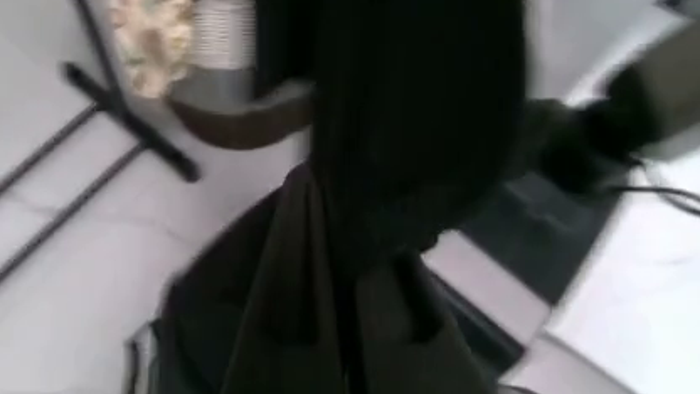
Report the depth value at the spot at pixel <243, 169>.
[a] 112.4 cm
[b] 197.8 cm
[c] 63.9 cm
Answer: [a]
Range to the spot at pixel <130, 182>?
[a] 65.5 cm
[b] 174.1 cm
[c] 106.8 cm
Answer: [c]
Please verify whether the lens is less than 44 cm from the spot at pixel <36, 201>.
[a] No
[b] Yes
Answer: [a]
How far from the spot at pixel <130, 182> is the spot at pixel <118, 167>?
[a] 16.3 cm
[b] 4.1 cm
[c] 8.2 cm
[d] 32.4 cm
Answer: [b]
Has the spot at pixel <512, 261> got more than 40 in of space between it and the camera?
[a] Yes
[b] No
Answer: [b]
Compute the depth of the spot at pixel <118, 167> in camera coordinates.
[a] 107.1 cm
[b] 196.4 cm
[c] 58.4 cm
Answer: [a]
